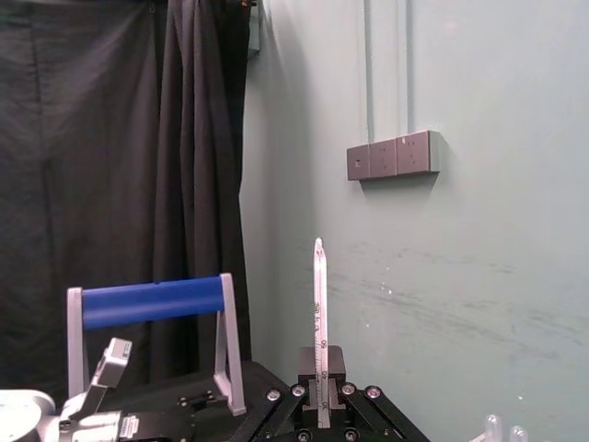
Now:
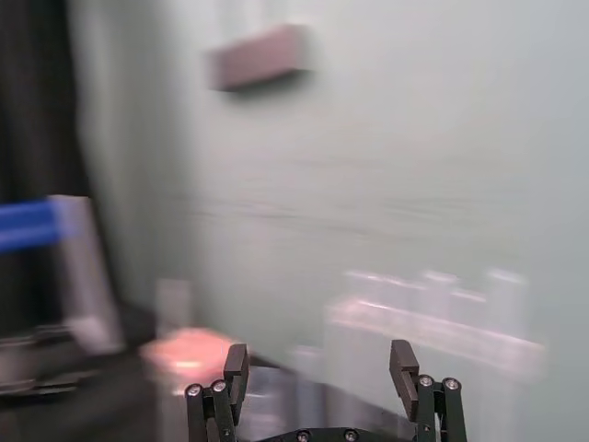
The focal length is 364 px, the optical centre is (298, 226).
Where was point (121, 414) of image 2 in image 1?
out of view
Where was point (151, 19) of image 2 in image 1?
[297, 116]
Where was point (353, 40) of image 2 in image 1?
[488, 149]
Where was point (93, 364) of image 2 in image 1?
[227, 424]
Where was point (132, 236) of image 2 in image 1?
[259, 294]
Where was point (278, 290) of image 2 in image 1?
[393, 375]
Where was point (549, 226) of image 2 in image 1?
out of view
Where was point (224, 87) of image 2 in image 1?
[355, 178]
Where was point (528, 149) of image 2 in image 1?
out of view
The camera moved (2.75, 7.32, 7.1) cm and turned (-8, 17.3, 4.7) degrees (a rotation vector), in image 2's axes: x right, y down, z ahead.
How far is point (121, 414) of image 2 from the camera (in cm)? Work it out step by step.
Same point in image 1: out of view, so can't triangulate
Estimated depth ≈ 47.8 cm
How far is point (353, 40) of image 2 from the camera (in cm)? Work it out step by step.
Same point in image 1: (488, 149)
Lens distortion: small
Corrected for the turn = (488, 149) rotated by (8, -17.3, -4.7) degrees = (360, 94)
Shift in y = 94 - 40 = 54 px
Pixels from centre = 94 - 226 = -132 px
Depth = (focal length × move down - pixels from centre × move ahead) / shift = (364 × 7.32 - (-132) × 7.1) / 54 = (2664.48 - (-937.2)) / 54 = 3601.68 / 54 = 66.7 cm
